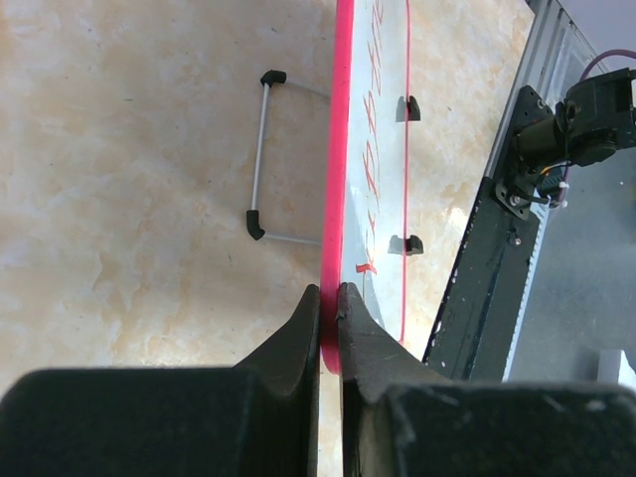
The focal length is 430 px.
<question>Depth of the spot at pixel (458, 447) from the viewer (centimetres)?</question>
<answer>3.1 cm.</answer>
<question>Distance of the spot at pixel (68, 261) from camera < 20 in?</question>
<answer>Yes.</answer>
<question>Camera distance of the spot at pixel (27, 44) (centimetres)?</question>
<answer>30.2 cm.</answer>
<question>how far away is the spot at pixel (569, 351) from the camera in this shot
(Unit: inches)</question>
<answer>22.8 in.</answer>
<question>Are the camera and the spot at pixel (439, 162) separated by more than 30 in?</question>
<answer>No.</answer>
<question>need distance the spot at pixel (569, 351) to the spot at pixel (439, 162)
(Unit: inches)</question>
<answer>13.0 in.</answer>
